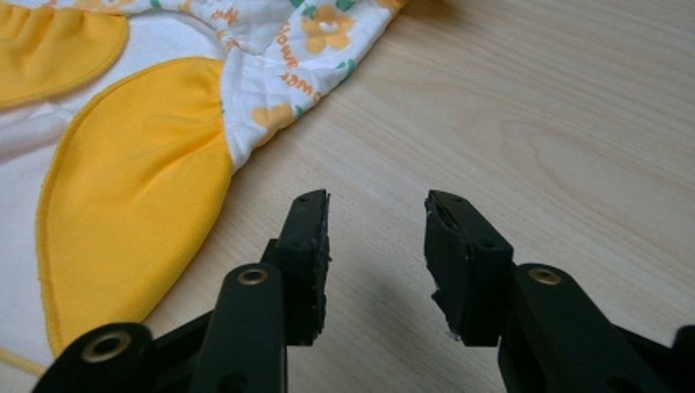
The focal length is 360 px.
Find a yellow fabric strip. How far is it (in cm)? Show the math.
Location: (133, 192)
Opposite edges: (38, 216), (225, 194)
Size in the image = sqrt((225 - 38)^2 + (216 - 194)^2) = 188 px
True size ≈ 7.6 cm
Depth = focal length * true size / size in the image = 360 * 7.6 / 188 = 14.6 cm
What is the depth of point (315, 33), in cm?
18.8
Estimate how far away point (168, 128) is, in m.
0.154
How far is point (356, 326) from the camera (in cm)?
12.1
